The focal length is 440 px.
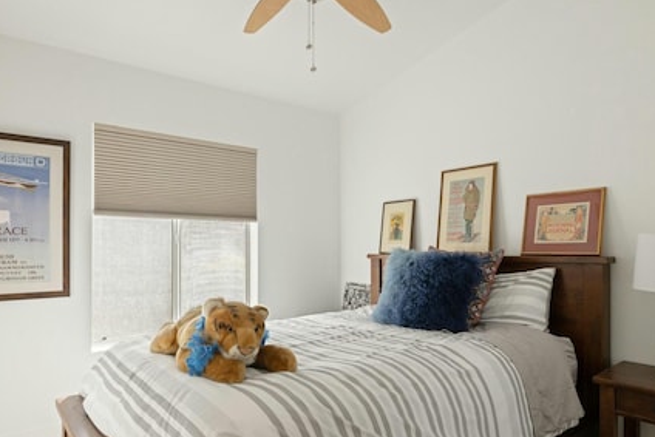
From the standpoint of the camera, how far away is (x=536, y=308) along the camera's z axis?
227 centimetres

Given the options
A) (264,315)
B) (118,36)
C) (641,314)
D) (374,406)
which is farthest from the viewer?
(118,36)

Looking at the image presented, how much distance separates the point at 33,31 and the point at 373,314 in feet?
8.22

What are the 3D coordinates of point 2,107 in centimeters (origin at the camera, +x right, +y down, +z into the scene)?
(-183, -62, 262)

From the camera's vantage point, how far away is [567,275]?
234cm

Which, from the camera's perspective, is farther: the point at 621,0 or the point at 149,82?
the point at 149,82

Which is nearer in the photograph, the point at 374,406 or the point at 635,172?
the point at 374,406

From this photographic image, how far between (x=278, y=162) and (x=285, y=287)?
1038 millimetres

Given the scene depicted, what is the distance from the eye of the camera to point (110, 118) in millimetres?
2959

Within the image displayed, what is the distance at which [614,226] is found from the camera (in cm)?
230

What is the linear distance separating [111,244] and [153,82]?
3.73 feet

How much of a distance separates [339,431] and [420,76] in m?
2.83

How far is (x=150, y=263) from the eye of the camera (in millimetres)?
3173

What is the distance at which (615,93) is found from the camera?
2.33 metres

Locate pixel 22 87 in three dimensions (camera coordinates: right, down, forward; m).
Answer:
(-1.76, -0.75, 2.68)

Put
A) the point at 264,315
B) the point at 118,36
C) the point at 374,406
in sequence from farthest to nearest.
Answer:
the point at 118,36 → the point at 264,315 → the point at 374,406

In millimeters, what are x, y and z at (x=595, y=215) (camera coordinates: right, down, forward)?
(1452, -11, 2355)

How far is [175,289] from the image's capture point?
323 centimetres

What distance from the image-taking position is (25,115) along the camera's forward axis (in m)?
2.68

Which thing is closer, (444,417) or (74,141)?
(444,417)

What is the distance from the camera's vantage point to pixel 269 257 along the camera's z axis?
3591mm

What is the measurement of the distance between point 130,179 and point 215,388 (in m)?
2.11

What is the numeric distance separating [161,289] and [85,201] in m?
0.78
